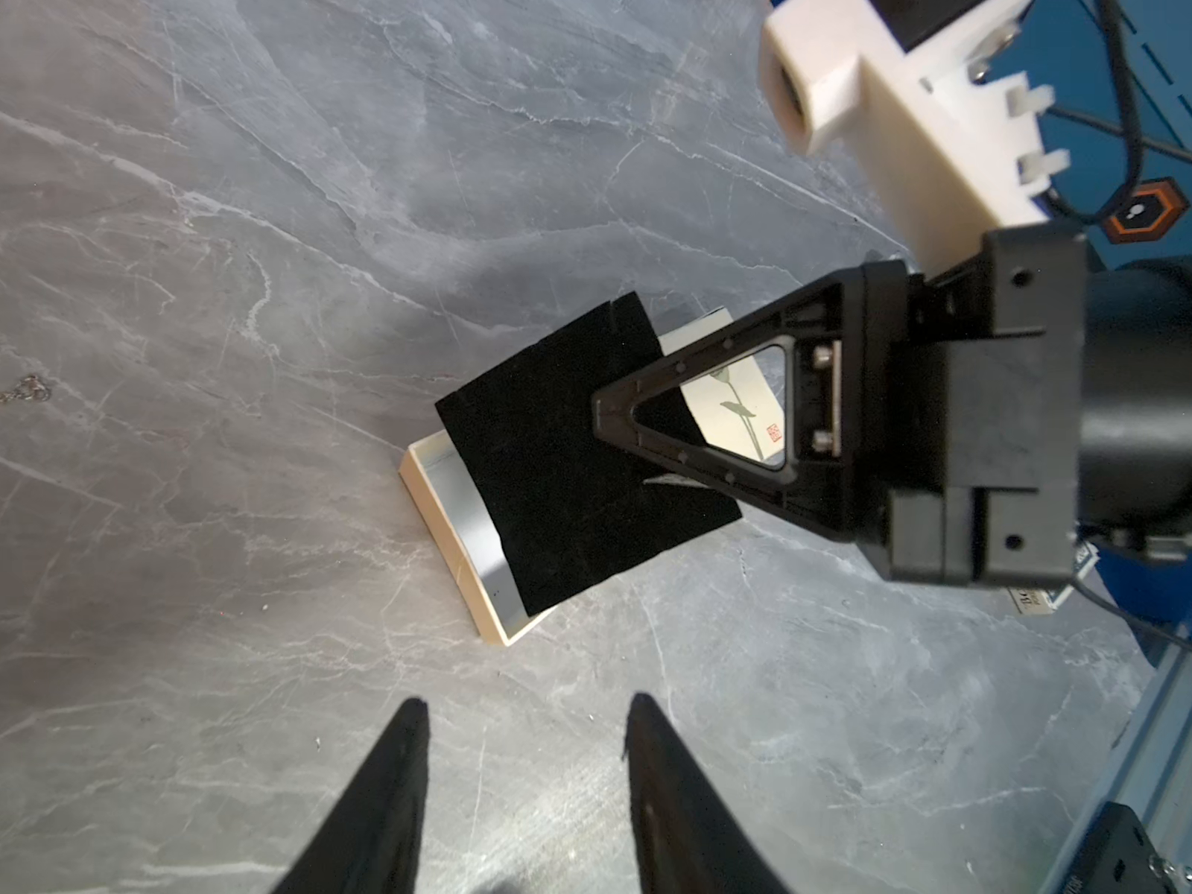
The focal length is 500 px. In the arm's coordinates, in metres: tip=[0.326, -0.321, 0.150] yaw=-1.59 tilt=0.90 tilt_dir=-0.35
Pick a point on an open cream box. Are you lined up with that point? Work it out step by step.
Open cream box: pixel (443, 495)
Spot straight below the gripper: (413, 678)
Offset right in the picture ≈ 0.001 m
Offset up in the picture ≈ 0.066 m
Picture right, in the arm's axes = (cos(yaw), sin(yaw)) = (cos(-1.59), sin(-1.59)) = (-0.019, -1.000)
Picture up, in the arm's axes = (-sin(yaw), cos(yaw)) = (1.000, -0.019)
Move = offset right * picture right + offset up * picture up = 0.001 * (-0.019, -1.000) + 0.066 * (1.000, -0.019) = (0.066, -0.002) m
Target = tip + move = (0.326, -0.321) + (0.066, -0.002) = (0.392, -0.323) m
Length of the move = sqrt(0.066^2 + (-0.002)^2) = 0.066 m
Lined up (within 0.02 m)? 0.066 >= 0.02, so no
